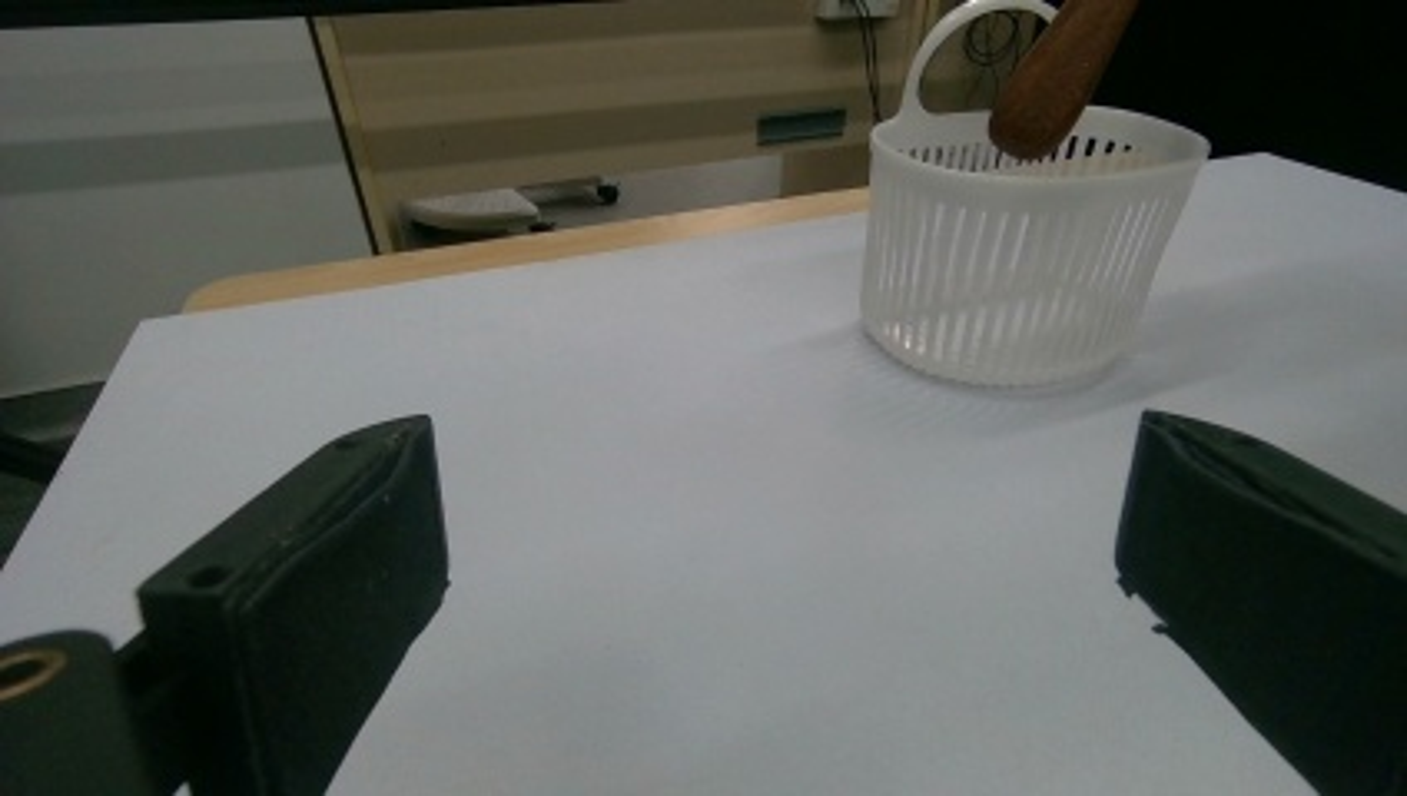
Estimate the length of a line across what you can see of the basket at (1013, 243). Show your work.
Real size ≈ 12.9 cm
Edges: (869, 141), (1161, 261)
Size in the image = √((1161 - 869)² + (261 - 141)²) = 316 px
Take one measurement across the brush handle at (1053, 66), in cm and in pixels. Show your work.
Real size ≈ 2.8 cm
Edges: (1029, 52), (1092, 89)
Size in the image = √((1092 - 1029)² + (89 - 52)²) = 73 px
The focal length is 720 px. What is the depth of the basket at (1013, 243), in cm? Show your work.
Distance = focal length × real size / size in the image = 720 × 12.9 / 316 = 29.4 cm
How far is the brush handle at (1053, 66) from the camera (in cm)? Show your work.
Distance = focal length × real size / size in the image = 720 × 2.8 / 73 = 27.6 cm
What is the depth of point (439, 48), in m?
1.23
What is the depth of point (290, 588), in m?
0.06
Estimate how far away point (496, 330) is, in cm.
35.5
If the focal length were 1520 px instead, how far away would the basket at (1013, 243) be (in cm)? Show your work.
Distance = focal length × real size / size in the image = 1520 × 12.9 / 316 = 62.1 cm
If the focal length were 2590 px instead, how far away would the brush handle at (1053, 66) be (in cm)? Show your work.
Distance = focal length × real size / size in the image = 2590 × 2.8 / 73 = 99.3 cm
